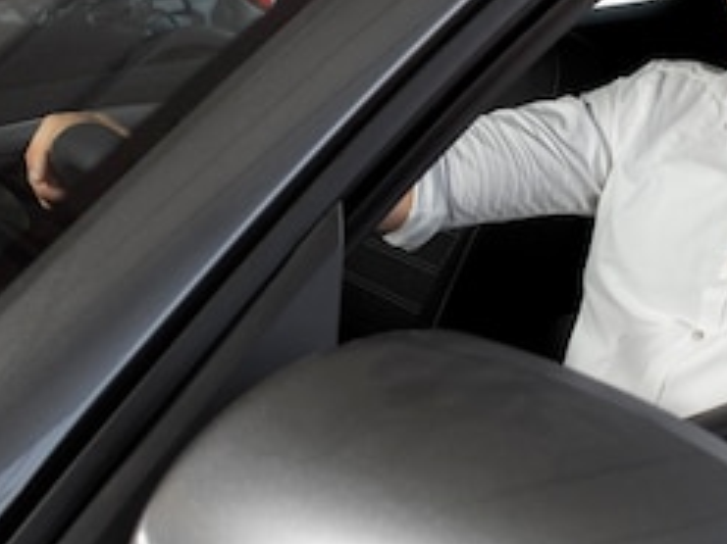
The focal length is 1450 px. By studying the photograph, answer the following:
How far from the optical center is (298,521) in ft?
2.20

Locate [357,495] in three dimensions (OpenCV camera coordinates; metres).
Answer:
(0.00, 0.10, 0.67)

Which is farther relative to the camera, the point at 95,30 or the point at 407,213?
the point at 407,213

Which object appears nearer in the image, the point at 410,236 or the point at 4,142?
the point at 4,142

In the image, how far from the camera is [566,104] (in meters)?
1.73

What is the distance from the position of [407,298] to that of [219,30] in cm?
78

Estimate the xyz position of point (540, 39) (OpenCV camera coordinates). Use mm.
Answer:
(110, -144, 892)

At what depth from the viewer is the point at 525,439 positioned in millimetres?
678

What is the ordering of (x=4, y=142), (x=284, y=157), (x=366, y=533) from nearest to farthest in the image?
(x=366, y=533) → (x=284, y=157) → (x=4, y=142)

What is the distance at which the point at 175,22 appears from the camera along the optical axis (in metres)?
1.08

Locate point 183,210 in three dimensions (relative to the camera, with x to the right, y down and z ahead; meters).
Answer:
(-0.10, -0.03, 0.80)

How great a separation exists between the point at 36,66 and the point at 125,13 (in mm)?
80

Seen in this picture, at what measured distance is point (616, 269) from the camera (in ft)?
5.12

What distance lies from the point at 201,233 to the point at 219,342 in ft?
0.19

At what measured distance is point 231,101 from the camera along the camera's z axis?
85 cm

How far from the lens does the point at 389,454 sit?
0.68 m

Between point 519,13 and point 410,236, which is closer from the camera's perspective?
point 519,13

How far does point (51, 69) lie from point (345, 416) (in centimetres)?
53

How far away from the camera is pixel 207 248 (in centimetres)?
78

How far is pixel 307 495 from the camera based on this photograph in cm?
68

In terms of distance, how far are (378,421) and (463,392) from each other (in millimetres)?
45

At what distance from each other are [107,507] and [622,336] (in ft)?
2.76

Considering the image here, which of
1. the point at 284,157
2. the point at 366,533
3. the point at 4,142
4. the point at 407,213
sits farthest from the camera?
the point at 407,213
